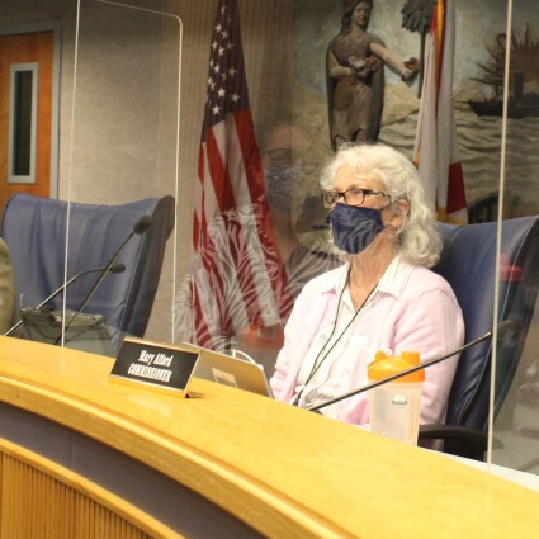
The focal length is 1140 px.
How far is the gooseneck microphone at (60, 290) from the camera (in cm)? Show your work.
Edges: (9, 335), (117, 262)
True size parallel to the image plane ≈ 27.7 cm
Size in the image = √((117 − 9)² + (335 − 262)²) = 130 px
Depth = focal length × true size / size in the image = 1140 × 27.7 / 130 = 242.9 cm
